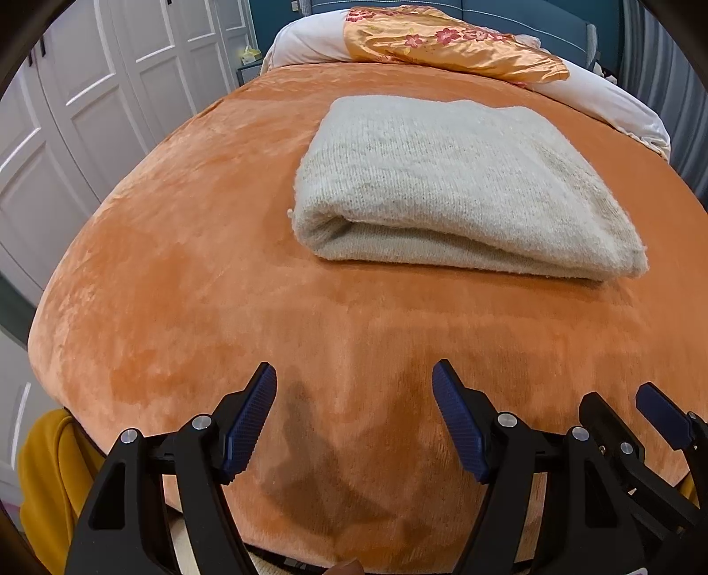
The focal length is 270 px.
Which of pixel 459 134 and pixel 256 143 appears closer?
pixel 459 134

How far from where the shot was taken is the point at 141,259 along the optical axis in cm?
19.8

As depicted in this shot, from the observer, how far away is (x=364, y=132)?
149 millimetres

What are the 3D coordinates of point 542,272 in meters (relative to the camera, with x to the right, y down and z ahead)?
(0.129, -0.017, 0.156)

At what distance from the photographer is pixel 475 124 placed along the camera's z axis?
168mm

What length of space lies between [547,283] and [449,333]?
0.297 ft

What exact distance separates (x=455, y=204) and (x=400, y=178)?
0.102 feet

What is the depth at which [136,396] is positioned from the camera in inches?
5.09

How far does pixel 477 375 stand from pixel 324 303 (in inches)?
3.82

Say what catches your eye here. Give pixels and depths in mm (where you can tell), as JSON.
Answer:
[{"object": "orange blanket", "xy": [199, 274], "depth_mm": 180}, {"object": "white pillow", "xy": [305, 40]}, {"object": "bed", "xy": [176, 265], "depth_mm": 188}, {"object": "orange floral satin cover", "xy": [442, 40]}]

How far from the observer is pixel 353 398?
0.431ft

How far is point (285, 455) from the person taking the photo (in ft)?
0.383

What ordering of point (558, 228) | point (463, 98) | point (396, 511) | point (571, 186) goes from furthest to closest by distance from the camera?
point (463, 98) → point (571, 186) → point (558, 228) → point (396, 511)

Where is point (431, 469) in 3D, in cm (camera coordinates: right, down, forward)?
(3.7, 8.3, 10.9)

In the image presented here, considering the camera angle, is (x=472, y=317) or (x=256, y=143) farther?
(x=256, y=143)

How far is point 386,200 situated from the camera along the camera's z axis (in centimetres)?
13.3

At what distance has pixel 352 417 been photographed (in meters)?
0.126

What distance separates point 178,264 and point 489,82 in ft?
2.798
